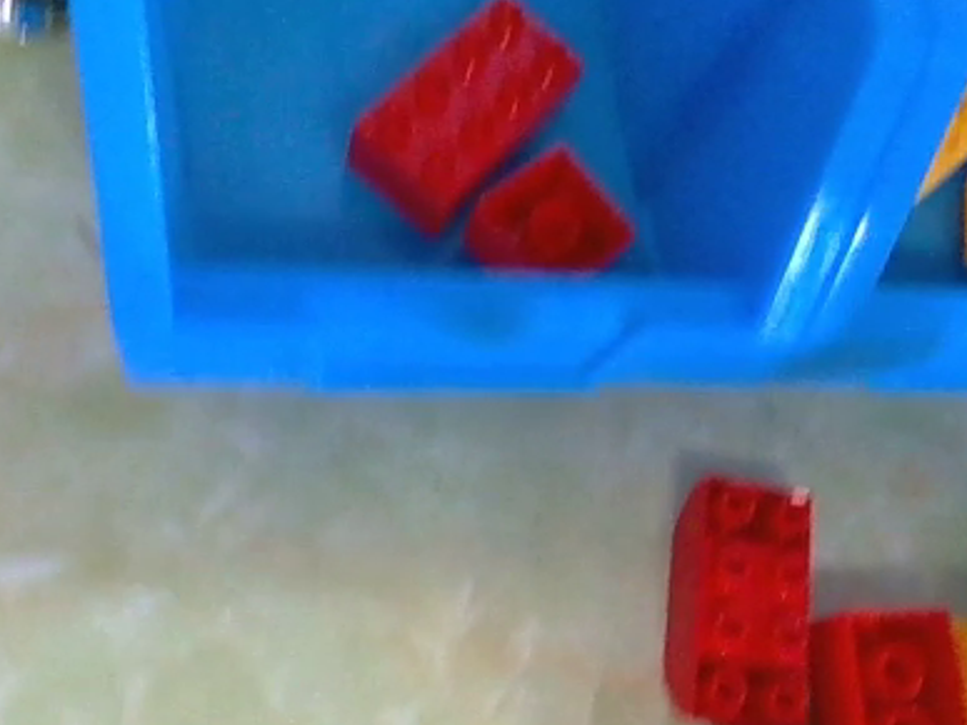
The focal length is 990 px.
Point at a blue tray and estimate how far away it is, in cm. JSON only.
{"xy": [775, 56], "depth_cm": 21.8}
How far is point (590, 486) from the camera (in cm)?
26.9
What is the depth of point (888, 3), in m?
0.185
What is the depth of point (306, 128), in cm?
27.1
